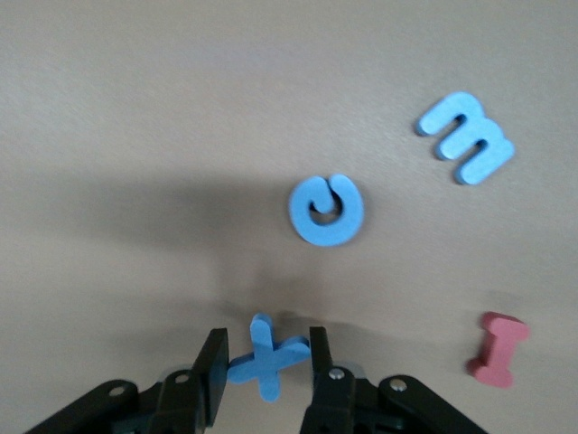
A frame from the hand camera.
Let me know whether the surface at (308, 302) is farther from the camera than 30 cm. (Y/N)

N

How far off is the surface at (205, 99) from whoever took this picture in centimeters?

15.6 cm

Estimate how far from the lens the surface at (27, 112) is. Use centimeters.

16.2 cm

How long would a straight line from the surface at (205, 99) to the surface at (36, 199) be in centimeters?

9.6 cm

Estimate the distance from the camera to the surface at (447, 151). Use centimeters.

14.6 cm

